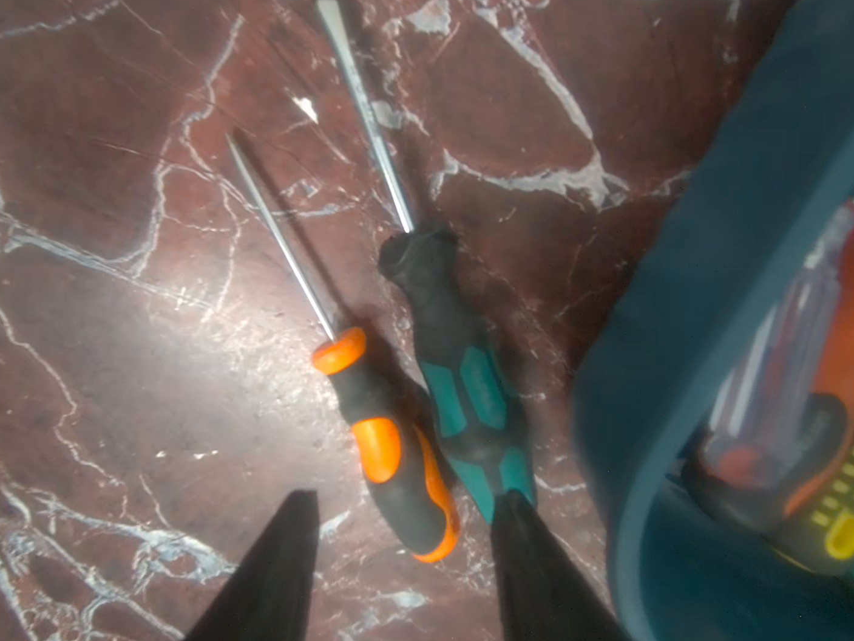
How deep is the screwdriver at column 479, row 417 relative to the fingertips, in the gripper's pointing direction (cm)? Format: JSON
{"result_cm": 3.1}
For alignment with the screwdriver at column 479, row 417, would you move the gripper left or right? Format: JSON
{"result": "right"}
